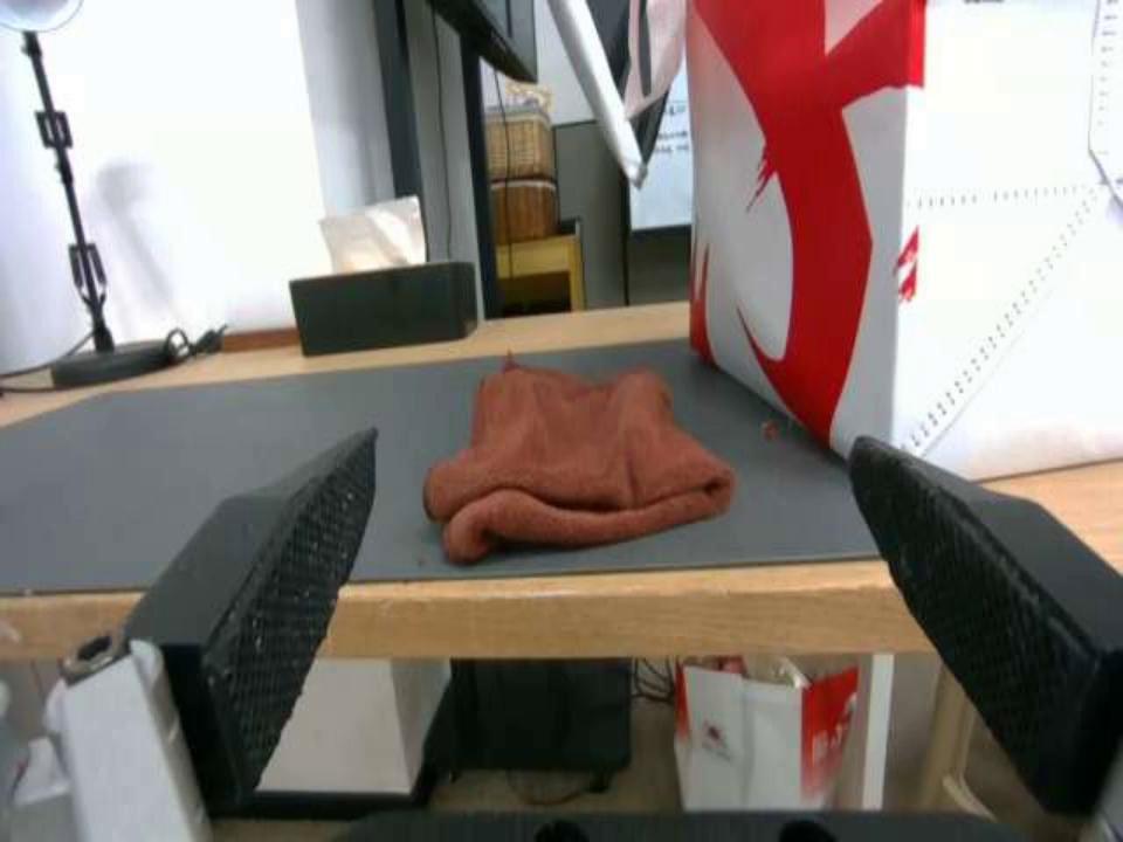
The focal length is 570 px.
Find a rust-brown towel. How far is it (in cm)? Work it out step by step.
Position in the image: (574, 469)
Edge pixels: (429, 469), (690, 434)
Apparent span = sqrt((690 - 429)**2 + (469 - 434)**2) = 263 px
Actual span ~ 12.3 cm
Depth = focal length * actual span / apparent span = 570 * 12.3 / 263 = 26.7 cm
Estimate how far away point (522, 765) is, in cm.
106.3
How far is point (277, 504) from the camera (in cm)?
9.1
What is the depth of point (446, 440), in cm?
37.5
